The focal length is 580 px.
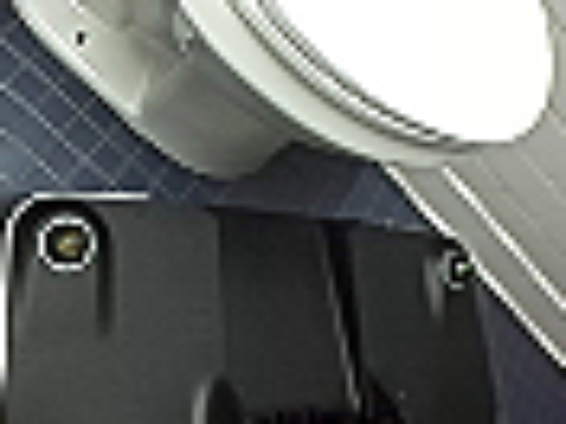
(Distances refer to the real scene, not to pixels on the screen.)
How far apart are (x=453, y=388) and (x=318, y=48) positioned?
496 millimetres

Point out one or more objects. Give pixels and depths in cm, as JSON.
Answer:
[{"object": "toilet", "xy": [144, 73], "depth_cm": 91.1}, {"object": "lid", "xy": [369, 22], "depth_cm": 53.5}]

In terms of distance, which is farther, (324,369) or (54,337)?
(324,369)

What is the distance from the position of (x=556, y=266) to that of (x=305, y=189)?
0.567m

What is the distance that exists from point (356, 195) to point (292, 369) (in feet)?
1.770

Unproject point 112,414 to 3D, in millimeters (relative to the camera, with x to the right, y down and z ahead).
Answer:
(-159, 190, 518)

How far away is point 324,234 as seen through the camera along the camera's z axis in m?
0.787

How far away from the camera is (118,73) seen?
88.7cm

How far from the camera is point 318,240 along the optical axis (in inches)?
30.85

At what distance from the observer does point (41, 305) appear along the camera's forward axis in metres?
0.510

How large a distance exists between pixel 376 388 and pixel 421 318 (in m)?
0.127

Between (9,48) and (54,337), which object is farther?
(9,48)

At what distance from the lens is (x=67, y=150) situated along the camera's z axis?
33.08 inches

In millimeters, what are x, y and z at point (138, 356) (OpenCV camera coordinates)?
(-143, 142, 550)

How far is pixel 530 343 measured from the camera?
1.380 metres

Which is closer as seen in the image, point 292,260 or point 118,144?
point 292,260

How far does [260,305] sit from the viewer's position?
689 mm

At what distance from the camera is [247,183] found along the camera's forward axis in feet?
3.324
